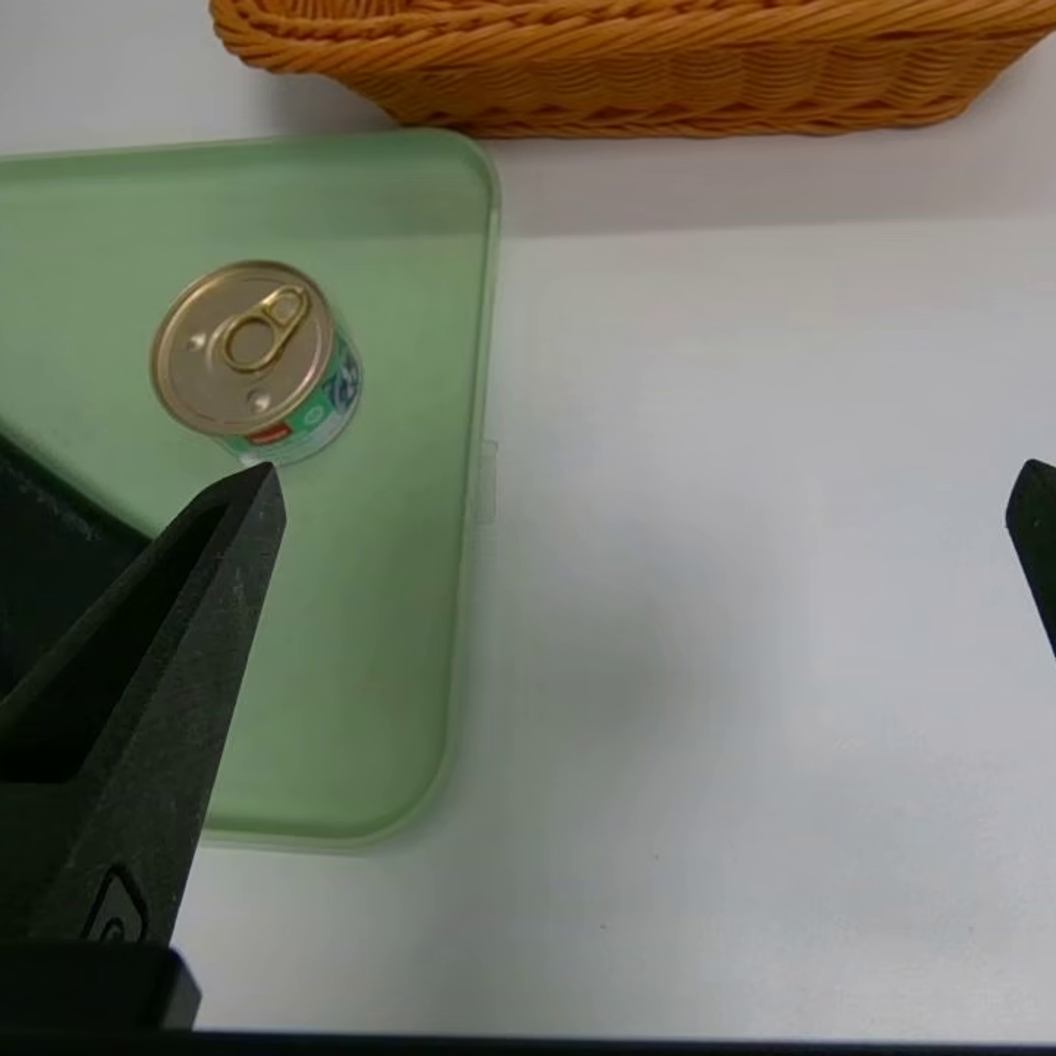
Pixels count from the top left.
Would you mind estimating how wide the short round tin can is? No need to be exact. Spell it out.
three inches
Which has the larger depth value, the tray or the short round tin can?
the tray
